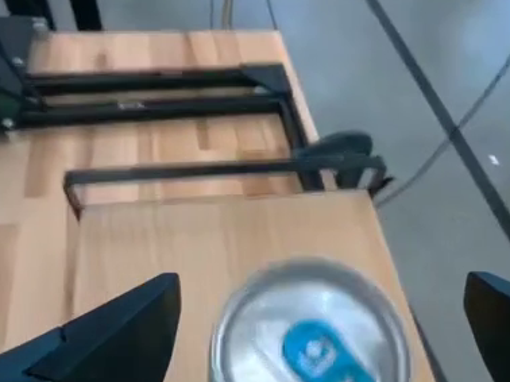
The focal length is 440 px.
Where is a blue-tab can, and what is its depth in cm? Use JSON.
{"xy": [309, 358], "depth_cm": 11.3}
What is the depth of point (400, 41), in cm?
227.8
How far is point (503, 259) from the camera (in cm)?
153.7
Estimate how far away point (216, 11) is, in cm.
217.3
